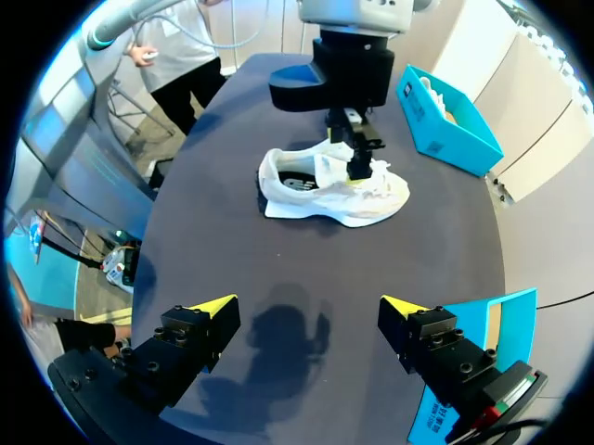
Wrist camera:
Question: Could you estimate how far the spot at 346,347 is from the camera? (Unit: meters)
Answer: 0.291 meters

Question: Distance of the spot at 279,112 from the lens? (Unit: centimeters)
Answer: 46.5 centimeters

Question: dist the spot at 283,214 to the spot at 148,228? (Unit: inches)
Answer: 12.3 inches

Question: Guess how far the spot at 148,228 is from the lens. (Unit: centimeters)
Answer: 32.6 centimeters

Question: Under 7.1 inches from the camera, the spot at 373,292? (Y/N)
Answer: N

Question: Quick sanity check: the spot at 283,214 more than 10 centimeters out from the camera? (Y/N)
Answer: Y

